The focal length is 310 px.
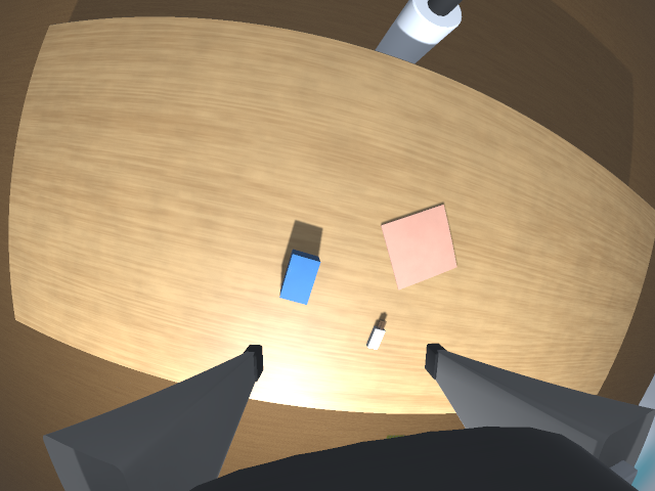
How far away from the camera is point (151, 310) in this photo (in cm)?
43.8

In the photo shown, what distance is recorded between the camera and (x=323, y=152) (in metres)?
0.423

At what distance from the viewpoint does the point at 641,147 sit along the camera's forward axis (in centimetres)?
140.8

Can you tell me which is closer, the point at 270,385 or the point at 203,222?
the point at 203,222

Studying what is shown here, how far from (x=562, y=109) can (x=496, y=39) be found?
1.830 feet

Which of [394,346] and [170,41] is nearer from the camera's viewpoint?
[170,41]

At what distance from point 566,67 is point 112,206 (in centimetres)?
219.0

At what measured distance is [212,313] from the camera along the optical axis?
1.477 feet

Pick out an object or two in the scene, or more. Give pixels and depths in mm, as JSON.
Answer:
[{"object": "block", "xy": [300, 276], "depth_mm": 420}, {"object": "plug", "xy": [377, 335], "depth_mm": 475}, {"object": "tile", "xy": [420, 246], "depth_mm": 463}]

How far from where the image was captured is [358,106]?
41.5 cm

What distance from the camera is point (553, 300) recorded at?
52.8 centimetres

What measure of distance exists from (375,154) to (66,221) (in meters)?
0.521

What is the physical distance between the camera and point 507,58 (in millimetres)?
1196

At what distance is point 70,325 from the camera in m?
0.424

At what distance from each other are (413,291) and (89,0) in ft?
6.424

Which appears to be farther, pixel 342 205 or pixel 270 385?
pixel 270 385

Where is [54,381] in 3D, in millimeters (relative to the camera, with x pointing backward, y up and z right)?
(-1255, -842, -1693)

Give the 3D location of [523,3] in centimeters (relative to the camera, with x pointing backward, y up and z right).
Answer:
(-113.3, 139.3, 112.8)
